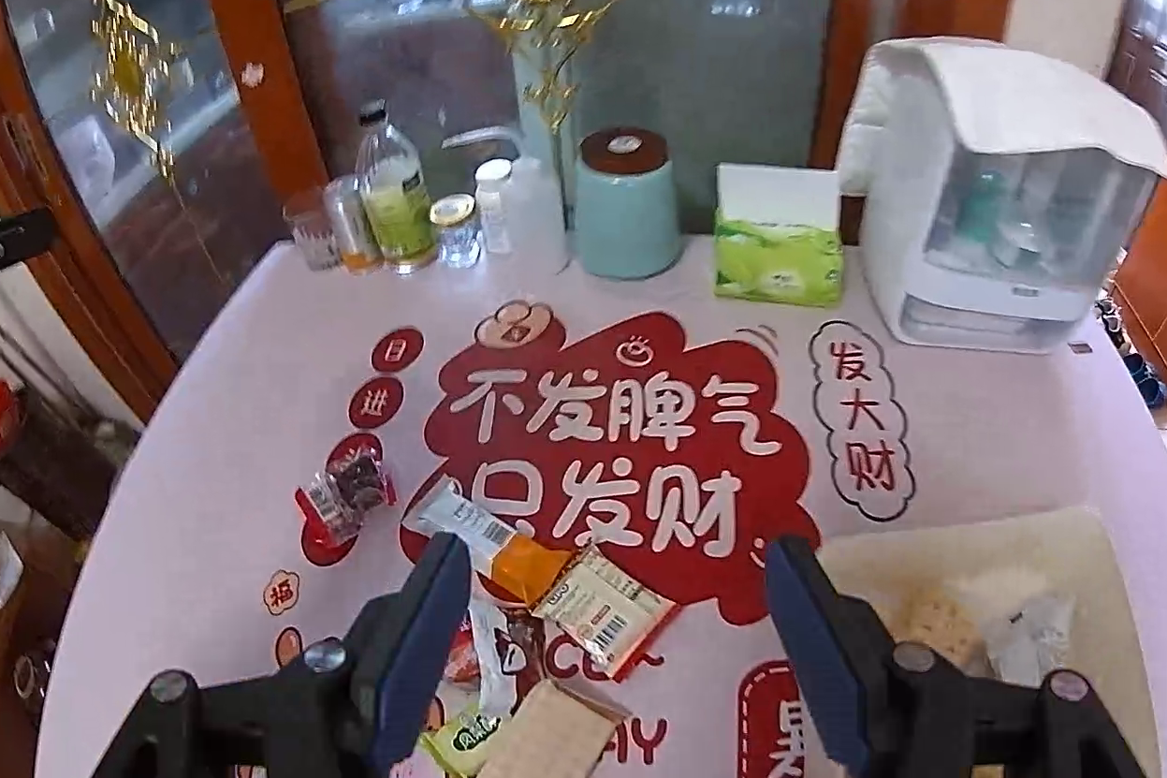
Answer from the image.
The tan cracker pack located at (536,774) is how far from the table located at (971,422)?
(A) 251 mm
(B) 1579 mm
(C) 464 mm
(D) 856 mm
(C)

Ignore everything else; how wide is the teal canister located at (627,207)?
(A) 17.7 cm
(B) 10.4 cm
(B)

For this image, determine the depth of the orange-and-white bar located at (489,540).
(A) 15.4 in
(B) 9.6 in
(A)

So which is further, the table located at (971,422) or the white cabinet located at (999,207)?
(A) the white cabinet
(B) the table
(B)

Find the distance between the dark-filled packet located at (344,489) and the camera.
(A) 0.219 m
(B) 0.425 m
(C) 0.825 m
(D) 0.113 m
(B)

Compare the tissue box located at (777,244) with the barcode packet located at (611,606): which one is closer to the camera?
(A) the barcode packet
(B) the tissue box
(A)

